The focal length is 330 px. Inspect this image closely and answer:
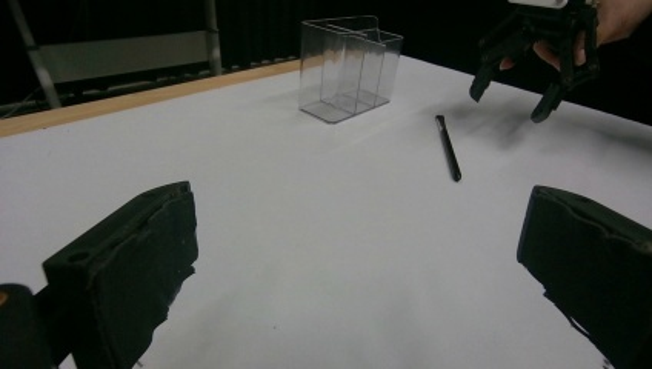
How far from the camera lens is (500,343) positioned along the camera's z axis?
0.601 ft

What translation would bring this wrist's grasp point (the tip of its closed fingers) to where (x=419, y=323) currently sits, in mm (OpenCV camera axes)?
(43, 71, 75)

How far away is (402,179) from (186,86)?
1.216 ft

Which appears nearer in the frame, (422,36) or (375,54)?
(375,54)

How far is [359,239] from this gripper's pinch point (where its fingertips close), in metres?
0.132

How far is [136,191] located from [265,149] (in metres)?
0.120

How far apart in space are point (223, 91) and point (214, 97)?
0.024 m

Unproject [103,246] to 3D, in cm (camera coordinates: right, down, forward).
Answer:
(-4.1, 1.1, 6.0)

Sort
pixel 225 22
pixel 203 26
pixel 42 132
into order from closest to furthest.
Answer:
1. pixel 42 132
2. pixel 203 26
3. pixel 225 22

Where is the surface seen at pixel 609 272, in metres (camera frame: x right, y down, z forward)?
(0.054, 0.017, 0.063)

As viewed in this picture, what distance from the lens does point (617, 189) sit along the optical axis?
12.93 inches

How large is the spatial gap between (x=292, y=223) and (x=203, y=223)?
0.210 feet

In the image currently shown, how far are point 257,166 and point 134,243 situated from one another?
244 millimetres

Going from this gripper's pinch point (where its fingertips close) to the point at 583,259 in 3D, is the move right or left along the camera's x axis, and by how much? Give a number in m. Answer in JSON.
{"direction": "right", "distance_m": 0.044}

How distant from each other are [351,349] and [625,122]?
55.3 centimetres

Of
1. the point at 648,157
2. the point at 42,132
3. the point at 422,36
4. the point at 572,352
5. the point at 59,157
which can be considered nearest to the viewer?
the point at 572,352

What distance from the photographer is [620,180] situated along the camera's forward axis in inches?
13.54

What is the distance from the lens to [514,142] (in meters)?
0.397

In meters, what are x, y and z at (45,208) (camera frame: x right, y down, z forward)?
(-0.202, 0.017, 0.238)

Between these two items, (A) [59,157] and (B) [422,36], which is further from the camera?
(B) [422,36]

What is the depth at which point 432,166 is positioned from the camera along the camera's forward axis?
334 millimetres

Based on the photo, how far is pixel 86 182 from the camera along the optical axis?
0.267m

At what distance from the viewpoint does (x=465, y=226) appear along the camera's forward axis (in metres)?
0.263

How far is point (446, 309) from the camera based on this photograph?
19.8 centimetres

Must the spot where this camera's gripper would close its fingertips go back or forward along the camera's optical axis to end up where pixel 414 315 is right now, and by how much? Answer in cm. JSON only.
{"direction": "forward", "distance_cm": 7.9}

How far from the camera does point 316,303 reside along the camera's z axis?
19.4cm
